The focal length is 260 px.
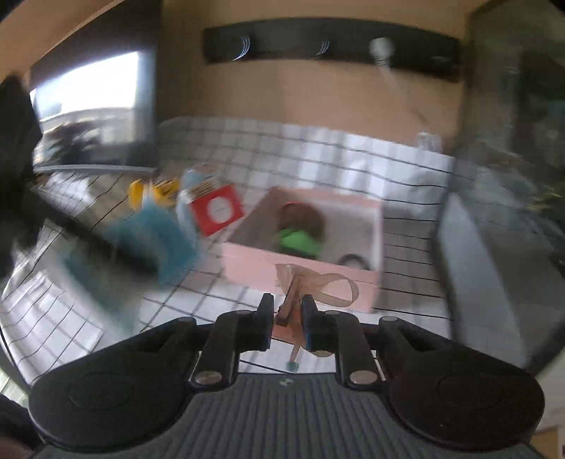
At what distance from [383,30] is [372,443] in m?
0.518

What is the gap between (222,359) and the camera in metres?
0.062

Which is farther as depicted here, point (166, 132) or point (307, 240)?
point (166, 132)

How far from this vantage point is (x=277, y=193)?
0.480 metres

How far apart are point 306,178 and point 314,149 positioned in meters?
0.062

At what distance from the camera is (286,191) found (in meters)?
0.482

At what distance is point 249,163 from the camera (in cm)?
52.7

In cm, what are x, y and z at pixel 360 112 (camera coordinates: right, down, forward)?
(14.5, -24.4, 43.9)

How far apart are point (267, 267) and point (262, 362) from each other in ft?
0.407

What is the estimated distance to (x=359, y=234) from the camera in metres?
0.466

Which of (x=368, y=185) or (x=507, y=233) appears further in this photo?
(x=368, y=185)

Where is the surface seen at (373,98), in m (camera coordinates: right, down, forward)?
(0.166, -0.265, 0.417)

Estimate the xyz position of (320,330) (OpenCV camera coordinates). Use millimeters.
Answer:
(13, 31, 87)

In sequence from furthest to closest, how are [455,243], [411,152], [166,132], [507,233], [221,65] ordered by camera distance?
[166,132] → [221,65] → [411,152] → [455,243] → [507,233]

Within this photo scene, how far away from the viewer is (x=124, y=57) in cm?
36.7

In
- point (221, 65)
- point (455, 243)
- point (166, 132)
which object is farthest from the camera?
point (166, 132)

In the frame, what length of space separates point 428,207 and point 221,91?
495 mm

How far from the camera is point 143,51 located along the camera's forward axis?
0.355 meters

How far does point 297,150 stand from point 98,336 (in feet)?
1.581

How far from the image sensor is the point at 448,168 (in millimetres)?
375

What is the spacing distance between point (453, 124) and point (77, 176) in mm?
890

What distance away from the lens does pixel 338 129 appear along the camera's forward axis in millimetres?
472

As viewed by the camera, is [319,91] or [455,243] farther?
[319,91]
